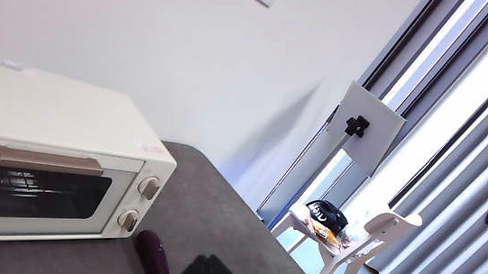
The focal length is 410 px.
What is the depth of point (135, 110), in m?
0.714
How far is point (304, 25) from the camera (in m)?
1.214
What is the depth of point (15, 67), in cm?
59.4
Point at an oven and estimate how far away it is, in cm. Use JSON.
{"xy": [29, 149], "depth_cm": 48.6}
